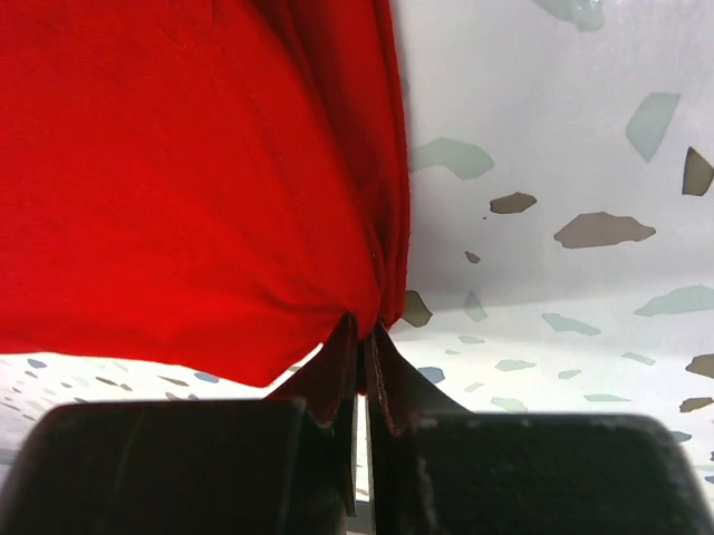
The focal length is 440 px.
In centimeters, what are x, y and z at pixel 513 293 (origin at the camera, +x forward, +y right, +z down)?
(12.8, 4.3, 0.6)

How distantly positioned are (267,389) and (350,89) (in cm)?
17.1

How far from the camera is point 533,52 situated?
77 mm

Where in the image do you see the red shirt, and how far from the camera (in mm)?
(169, 167), 116 mm

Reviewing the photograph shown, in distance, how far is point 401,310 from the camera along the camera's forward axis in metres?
0.141

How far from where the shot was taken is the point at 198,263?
147 mm

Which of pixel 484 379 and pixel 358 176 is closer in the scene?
pixel 358 176

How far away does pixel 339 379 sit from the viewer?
0.091m

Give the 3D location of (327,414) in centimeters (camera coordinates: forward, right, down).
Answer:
(7.1, -0.6, 2.3)

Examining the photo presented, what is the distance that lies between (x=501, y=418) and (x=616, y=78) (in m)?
0.072

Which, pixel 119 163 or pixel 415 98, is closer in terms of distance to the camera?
pixel 415 98

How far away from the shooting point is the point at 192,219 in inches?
5.11

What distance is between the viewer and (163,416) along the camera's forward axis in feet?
0.109

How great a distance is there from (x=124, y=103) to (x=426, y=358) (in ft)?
0.413

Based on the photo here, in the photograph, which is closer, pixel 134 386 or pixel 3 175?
pixel 3 175

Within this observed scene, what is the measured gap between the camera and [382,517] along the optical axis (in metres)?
0.073

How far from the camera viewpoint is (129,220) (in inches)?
5.45

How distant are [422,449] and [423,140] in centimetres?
7.6
